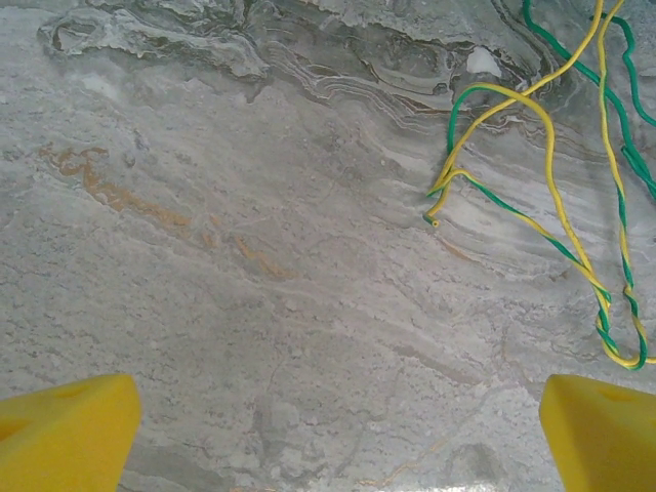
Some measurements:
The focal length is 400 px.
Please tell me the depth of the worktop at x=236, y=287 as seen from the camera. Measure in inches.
Approximately 7.2 inches
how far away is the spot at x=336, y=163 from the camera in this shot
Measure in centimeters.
Approximately 20.1 centimeters
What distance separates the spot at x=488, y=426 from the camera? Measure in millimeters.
Approximately 193 millimeters
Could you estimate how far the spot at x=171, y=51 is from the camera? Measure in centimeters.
Approximately 19.5 centimeters
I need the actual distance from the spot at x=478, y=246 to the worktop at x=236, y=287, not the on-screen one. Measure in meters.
Approximately 0.123 meters
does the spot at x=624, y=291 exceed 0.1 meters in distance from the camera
Yep
